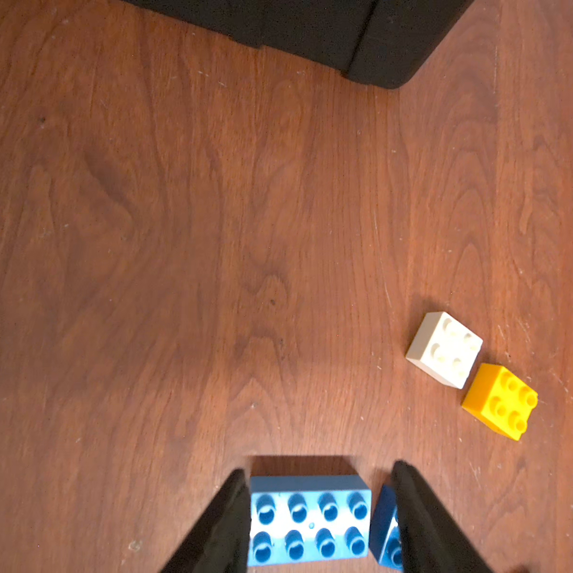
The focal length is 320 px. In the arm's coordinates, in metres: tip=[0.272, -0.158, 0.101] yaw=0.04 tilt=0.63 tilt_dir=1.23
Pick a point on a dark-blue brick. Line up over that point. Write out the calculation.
Dark-blue brick: pixel (382, 526)
Where the gripper would land: (288, 402)
Gap right in the image ≈ 0.051 m
Gap up in the image ≈ -0.062 m
Image right, in the arm's axes = (cos(yaw), sin(yaw)) = (cos(0.04), sin(0.04)) = (0.999, 0.040)
Image up, in the arm's axes = (-sin(yaw), cos(yaw)) = (-0.040, 0.999)
Move = gap right · image right + gap up · image up = 0.051 · (0.999, 0.040) + (-0.062) · (-0.040, 0.999) = (0.053, -0.060) m
Target = tip + move = (0.272, -0.158) + (0.053, -0.060) = (0.325, -0.218) m
Distance to move = √(0.053² + (-0.060)²) = 0.080 m
Lined up before the move (within 0.02 m)? 0.080 ≥ 0.02, so no
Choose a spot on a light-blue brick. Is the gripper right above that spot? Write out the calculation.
Light-blue brick: pixel (311, 519)
Where the gripper would land: (288, 402)
Gap right in the image ≈ 0.009 m
Gap up in the image ≈ -0.048 m
Image right, in the arm's axes = (cos(yaw), sin(yaw)) = (cos(0.04), sin(0.04)) = (0.999, 0.040)
Image up, in the arm's axes = (-sin(yaw), cos(yaw)) = (-0.040, 0.999)
Move = gap right · image right + gap up · image up = 0.009 · (0.999, 0.040) + (-0.048) · (-0.040, 0.999) = (0.011, -0.048) m
Target = tip + move = (0.272, -0.158) + (0.011, -0.048) = (0.283, -0.206) m
Distance to move = √(0.011² + (-0.048)²) = 0.049 m
Lined up (within 0.02 m)? 0.049 ≥ 0.02, so no
